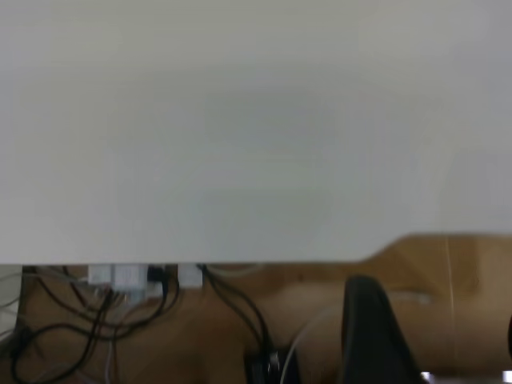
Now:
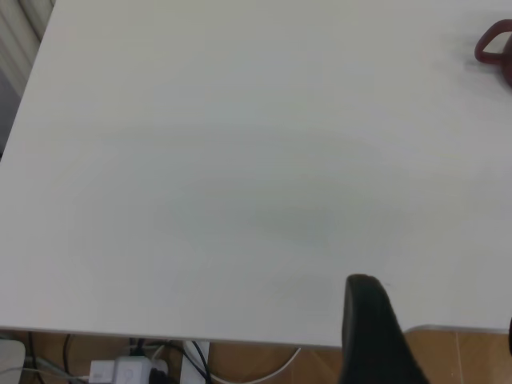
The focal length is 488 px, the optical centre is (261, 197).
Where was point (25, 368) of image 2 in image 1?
[24, 273]
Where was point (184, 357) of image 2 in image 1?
hidden
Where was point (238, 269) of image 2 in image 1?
[218, 189]
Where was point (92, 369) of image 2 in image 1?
[90, 271]
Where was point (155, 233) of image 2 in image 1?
[126, 155]
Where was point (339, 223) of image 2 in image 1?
[324, 132]
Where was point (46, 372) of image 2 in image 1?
[46, 276]
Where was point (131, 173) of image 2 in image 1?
[91, 88]
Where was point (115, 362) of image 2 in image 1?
[112, 264]
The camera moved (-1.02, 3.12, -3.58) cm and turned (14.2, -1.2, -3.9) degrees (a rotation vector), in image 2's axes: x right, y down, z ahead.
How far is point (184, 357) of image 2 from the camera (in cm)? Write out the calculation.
Same point in image 1: hidden, so can't triangulate
Estimated depth ≈ 113.5 cm
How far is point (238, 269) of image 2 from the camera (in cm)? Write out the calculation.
Same point in image 1: (218, 189)
Lens distortion: small
Without the rotation = (218, 189) rotated by (-14.2, 1.2, 3.9) degrees = (224, 309)
Disparity in y = 309 - 269 = 40 px
Pixels from centre = 309 - 197 = 112 px
Depth = (focal length × move down - pixels from centre × move ahead) / disparity = (488 × 3.12 - 112 × (-3.58)) / 40 = (1522.56 - (-400.96)) / 40 = 1923.52 / 40 = 48.1 cm
